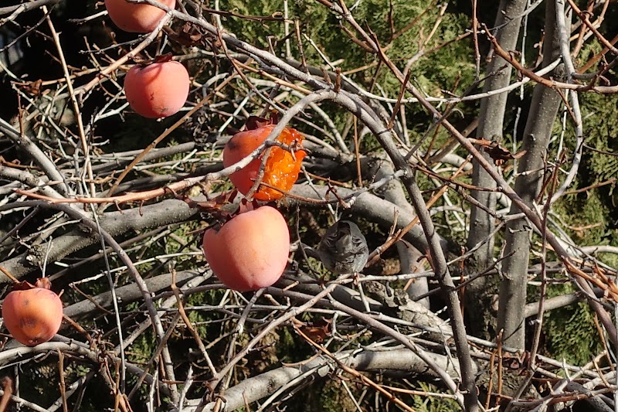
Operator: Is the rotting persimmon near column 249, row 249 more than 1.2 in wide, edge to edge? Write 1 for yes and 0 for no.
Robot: 1
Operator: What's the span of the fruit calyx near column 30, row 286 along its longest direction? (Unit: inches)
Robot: The length of the fruit calyx near column 30, row 286 is about 1.8 in.
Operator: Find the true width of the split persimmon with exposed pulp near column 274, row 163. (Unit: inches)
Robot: The true width of the split persimmon with exposed pulp near column 274, row 163 is 2.8 in.
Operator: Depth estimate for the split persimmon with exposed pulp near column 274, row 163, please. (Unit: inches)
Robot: Measured from the camera, the split persimmon with exposed pulp near column 274, row 163 is 35.9 in away.
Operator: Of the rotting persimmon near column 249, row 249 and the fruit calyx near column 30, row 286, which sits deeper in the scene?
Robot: Comparing the fruit calyx near column 30, row 286 and the rotting persimmon near column 249, row 249, the more distant object is the fruit calyx.
